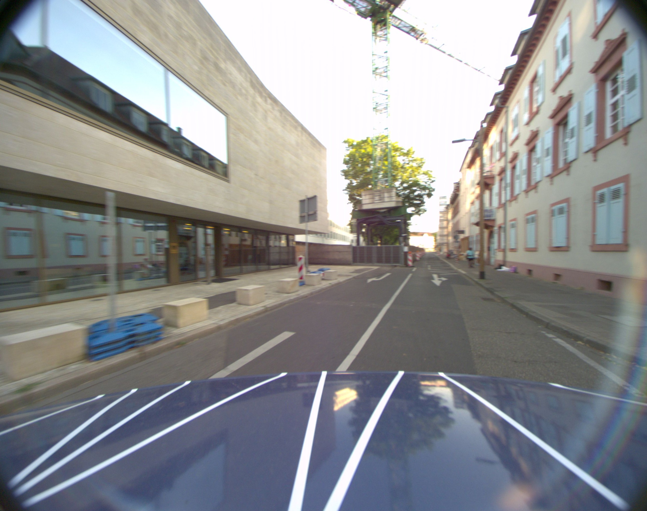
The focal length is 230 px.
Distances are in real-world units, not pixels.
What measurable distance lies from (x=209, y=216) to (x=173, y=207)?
182cm

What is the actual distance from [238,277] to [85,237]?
15.2m

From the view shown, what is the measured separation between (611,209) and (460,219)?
35262 mm

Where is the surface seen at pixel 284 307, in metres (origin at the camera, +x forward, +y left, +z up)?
(6.91, 1.22, -1.51)

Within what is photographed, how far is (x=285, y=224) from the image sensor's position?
14101 millimetres

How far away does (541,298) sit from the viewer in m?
7.10

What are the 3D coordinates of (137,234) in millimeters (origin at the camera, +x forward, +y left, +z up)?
(22865, 18888, 2328)

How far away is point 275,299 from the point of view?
7.78m

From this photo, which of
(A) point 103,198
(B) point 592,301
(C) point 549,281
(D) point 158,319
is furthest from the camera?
(C) point 549,281

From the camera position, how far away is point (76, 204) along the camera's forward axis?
21.6 feet

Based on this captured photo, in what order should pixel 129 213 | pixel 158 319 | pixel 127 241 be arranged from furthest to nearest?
pixel 127 241, pixel 129 213, pixel 158 319

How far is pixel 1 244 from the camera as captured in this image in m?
43.6

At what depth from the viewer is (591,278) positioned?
23.3ft

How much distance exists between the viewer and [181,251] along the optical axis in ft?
94.9

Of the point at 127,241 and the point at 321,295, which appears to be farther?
the point at 127,241

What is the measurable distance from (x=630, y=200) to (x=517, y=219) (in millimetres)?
8134

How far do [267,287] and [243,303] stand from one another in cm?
390

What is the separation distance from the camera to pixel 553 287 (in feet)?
28.7

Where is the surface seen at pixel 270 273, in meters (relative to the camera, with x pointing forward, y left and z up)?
(15.73, 3.73, -1.07)

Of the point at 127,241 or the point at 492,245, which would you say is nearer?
the point at 492,245

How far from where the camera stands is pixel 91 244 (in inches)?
741

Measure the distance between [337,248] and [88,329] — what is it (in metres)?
20.3

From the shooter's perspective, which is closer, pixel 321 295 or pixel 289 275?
pixel 321 295
